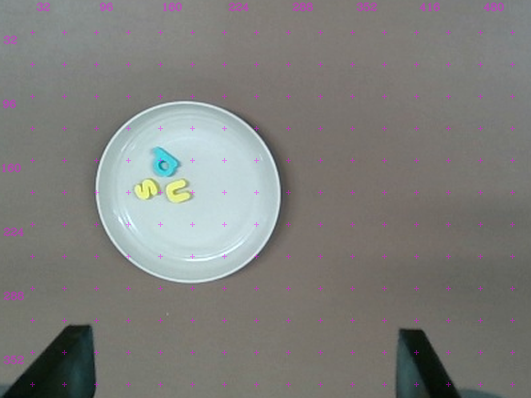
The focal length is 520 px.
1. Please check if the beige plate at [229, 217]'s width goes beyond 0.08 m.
yes
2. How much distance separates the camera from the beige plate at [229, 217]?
0.572 m
